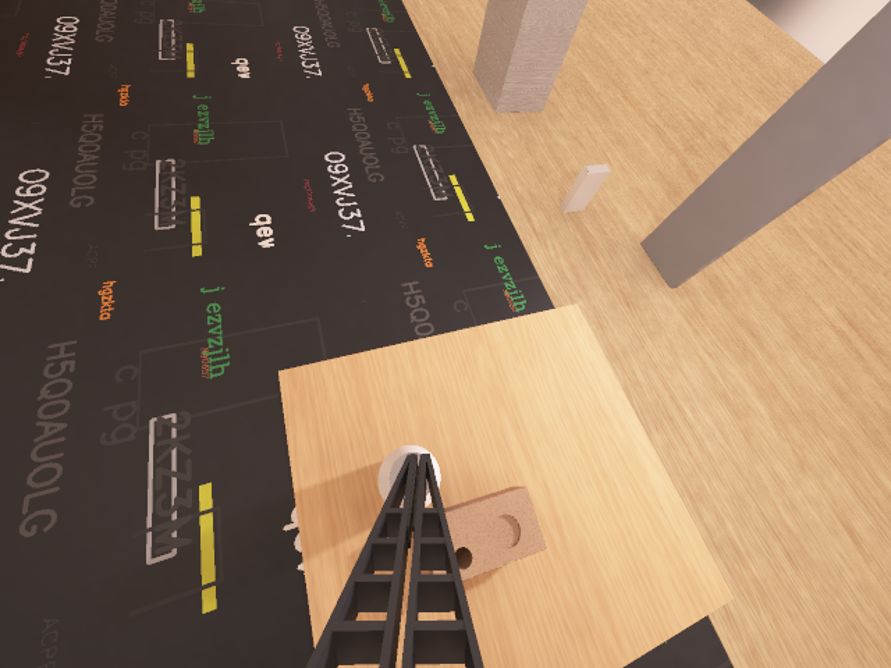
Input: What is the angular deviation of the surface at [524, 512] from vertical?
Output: roughly 89°
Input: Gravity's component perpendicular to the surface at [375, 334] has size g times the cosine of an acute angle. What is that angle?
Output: roughly 0°
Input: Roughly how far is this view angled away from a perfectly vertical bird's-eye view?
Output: roughly 27°
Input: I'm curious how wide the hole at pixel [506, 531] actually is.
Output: roughly 2.4 cm
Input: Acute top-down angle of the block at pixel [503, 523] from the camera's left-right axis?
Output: roughly 15°
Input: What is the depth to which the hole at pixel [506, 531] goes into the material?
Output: roughly 0.4 cm
